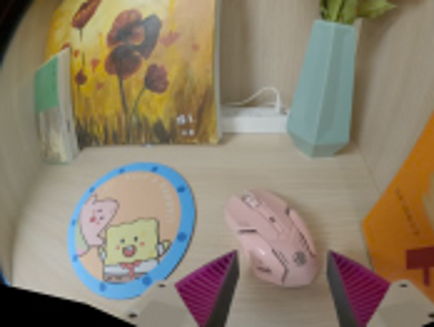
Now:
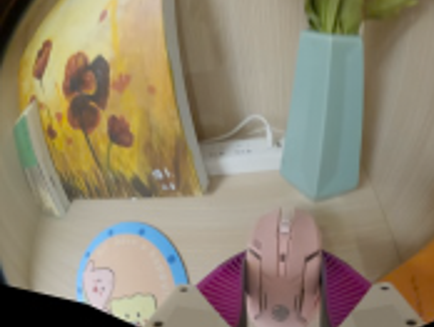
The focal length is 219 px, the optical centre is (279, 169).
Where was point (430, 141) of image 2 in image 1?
[403, 100]
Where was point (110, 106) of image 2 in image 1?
[154, 56]
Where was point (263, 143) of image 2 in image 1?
[272, 111]
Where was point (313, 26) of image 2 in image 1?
[323, 16]
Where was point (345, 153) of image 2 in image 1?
[339, 108]
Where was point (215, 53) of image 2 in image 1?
[243, 35]
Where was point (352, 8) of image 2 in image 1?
[350, 7]
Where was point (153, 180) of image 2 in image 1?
[175, 126]
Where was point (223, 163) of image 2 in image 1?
[237, 122]
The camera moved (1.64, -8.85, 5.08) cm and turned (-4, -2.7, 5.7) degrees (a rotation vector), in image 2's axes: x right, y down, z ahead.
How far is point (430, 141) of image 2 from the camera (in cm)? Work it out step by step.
Match in image 1: (403, 100)
Lens distortion: too large to triangulate
Estimated depth ≈ 16.0 cm
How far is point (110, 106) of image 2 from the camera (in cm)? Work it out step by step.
Match in image 1: (154, 56)
Lens distortion: too large to triangulate
Estimated depth ≈ 19.8 cm
